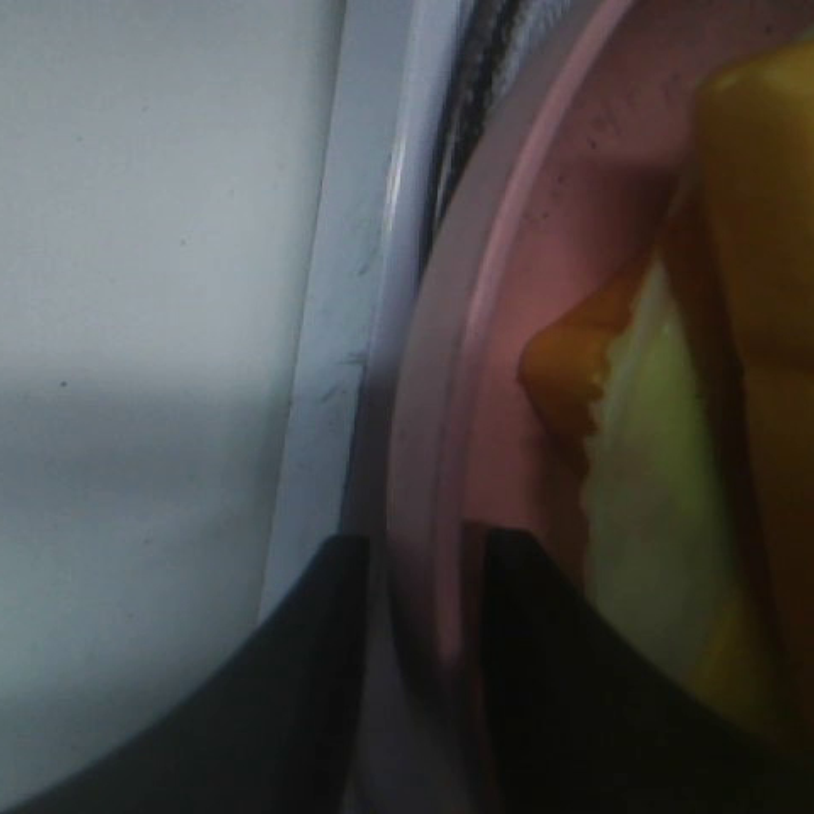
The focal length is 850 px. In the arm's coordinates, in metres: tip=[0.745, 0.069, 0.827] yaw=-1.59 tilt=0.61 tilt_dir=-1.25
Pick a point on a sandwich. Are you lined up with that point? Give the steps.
Sandwich: at (782, 426)
Spot straight below the gripper: (295, 516)
Gap right in the picture ≈ 0.039 m
Gap up in the picture ≈ 0.026 m
Picture right, in the arm's axes = (cos(yaw), sin(yaw)) = (cos(-1.59), sin(-1.59)) = (-0.019, -1.000)
Picture up, in the arm's axes = (-sin(yaw), cos(yaw)) = (1.000, -0.019)
Move = gap right · picture right + gap up · picture up = 0.039 · (-0.019, -1.000) + 0.026 · (1.000, -0.019) = (0.025, -0.039) m
Target = tip + move = (0.745, 0.069) + (0.025, -0.039) = (0.770, 0.030) m
Distance to move = √(0.025² + (-0.039)²) = 0.046 m
Lined up (within 0.02 m)? 0.046 ≥ 0.02, so no
